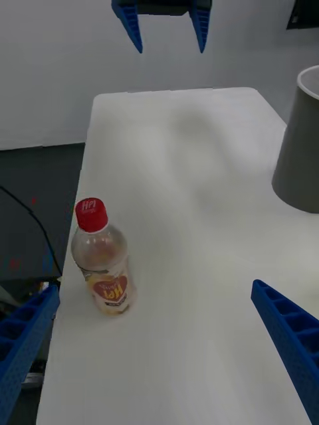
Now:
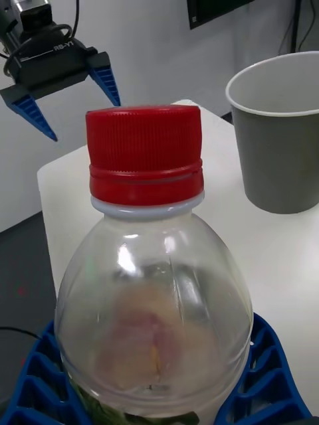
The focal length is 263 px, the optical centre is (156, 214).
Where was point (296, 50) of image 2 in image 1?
out of view
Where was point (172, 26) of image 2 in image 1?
[270, 20]
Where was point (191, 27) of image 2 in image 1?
[288, 27]
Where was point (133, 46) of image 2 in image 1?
[225, 24]
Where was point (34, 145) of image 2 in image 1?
[95, 79]
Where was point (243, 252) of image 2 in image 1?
[248, 223]
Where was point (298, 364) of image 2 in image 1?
[255, 314]
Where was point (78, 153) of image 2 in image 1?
[138, 95]
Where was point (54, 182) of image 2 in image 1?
[107, 110]
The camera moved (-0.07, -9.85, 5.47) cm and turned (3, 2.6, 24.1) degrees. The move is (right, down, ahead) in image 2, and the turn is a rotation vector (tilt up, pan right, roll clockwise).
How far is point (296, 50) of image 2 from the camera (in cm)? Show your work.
Match in image 1: out of view, so can't triangulate
Depth: about 217.7 cm
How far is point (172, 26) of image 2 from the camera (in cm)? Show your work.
Match in image 1: (270, 20)
Lens distortion: too large to triangulate
Depth: about 163.7 cm
